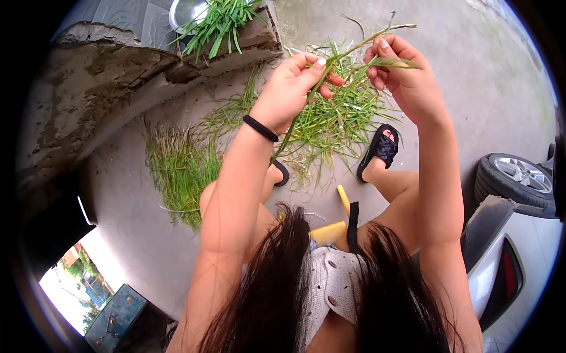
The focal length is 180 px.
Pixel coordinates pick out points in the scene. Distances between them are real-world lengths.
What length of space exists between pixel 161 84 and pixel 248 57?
0.341 meters

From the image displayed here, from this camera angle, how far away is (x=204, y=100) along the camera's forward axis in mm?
687

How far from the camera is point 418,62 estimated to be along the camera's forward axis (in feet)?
0.423

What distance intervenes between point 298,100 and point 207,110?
2.206 ft

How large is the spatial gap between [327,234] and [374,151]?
34.4 cm

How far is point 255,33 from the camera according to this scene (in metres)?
0.410

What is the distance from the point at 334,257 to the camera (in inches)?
11.86

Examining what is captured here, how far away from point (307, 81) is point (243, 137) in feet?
0.318

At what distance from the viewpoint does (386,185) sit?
43.1 cm

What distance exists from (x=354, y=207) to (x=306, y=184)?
261 millimetres

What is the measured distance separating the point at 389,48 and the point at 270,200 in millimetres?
728

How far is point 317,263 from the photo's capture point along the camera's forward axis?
0.278 metres

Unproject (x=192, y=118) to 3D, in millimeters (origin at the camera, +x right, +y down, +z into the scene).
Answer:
(-459, -270, 721)

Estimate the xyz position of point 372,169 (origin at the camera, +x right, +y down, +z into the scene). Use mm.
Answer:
(286, -25, 594)

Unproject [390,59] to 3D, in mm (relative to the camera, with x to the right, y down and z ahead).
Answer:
(107, -127, 143)

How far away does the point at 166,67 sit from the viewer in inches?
18.33

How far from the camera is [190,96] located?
0.694m

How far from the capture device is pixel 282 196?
790mm
